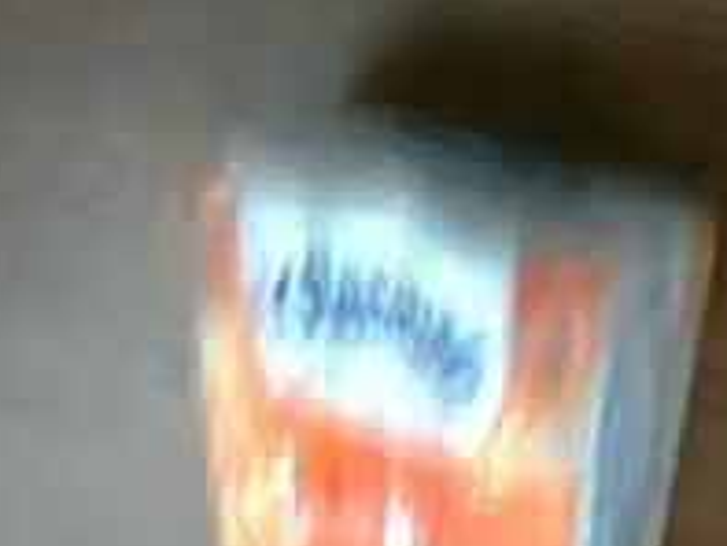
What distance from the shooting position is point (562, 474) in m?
0.108

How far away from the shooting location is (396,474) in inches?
4.59

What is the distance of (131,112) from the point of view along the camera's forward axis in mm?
167

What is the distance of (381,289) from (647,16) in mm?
40

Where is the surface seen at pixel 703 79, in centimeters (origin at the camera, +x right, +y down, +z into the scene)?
(3.4, -2.0, 11.9)

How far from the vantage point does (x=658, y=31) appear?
4.74 inches

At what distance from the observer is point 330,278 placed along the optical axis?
0.366 ft

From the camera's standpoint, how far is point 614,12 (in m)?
0.123

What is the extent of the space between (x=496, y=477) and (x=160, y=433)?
0.291 feet

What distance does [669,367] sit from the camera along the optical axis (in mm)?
123

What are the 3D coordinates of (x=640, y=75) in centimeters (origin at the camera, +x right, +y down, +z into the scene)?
(2.9, -2.0, 12.3)

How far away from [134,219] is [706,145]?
84 mm

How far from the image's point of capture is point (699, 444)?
0.136 metres

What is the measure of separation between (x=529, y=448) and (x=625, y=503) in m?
0.016

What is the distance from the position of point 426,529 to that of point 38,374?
3.93 inches

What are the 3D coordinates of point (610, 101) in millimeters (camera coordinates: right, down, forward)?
(26, -18, 126)

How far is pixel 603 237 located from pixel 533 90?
0.036 metres

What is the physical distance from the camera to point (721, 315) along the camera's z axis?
0.128 meters
